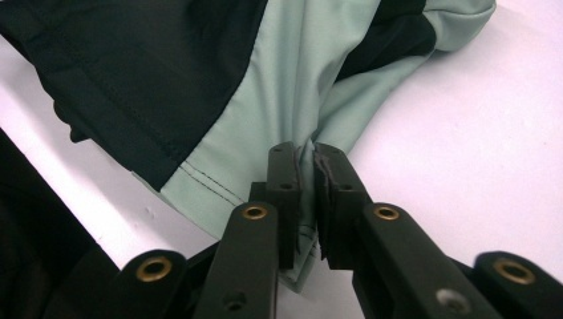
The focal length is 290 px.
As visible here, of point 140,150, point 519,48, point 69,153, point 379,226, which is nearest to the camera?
point 379,226

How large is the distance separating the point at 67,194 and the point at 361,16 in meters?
0.137

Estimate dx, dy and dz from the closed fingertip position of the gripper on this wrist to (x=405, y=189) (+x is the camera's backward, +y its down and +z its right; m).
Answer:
(-0.012, 0.006, 0.045)

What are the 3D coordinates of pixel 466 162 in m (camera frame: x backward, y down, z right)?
(-0.133, 0.002, 0.086)

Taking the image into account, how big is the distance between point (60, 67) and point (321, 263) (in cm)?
12.3

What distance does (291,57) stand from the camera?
0.361 ft

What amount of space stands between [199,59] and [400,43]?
9.4cm

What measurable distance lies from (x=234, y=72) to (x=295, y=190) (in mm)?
69

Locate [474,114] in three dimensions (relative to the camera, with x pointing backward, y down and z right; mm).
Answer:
(-149, -23, 101)

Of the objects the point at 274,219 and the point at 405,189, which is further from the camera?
the point at 405,189

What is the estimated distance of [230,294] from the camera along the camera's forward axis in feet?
0.150

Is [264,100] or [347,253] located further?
[264,100]

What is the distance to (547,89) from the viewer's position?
0.162 metres

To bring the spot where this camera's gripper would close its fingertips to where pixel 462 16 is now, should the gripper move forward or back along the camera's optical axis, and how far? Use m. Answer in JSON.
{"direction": "forward", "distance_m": 0.031}

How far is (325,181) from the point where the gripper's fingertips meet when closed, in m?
0.034

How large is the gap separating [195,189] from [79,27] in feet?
0.292

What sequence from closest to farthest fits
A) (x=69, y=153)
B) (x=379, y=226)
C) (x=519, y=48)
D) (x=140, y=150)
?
1. (x=379, y=226)
2. (x=140, y=150)
3. (x=69, y=153)
4. (x=519, y=48)

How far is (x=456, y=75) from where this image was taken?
16.4 cm

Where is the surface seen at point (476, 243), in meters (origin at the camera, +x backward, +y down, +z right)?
(-0.113, 0.033, 0.077)

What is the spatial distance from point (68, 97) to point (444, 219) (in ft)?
0.505

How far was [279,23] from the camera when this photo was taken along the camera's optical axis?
11.5 centimetres

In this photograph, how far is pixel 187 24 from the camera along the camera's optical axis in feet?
0.461

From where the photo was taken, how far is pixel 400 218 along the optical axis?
0.213 feet

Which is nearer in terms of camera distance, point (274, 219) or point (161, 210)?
point (274, 219)

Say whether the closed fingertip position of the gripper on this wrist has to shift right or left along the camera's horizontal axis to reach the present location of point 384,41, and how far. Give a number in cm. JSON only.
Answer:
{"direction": "right", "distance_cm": 3.8}

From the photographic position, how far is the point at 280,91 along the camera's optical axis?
0.357 ft

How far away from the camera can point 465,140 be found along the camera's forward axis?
140 mm
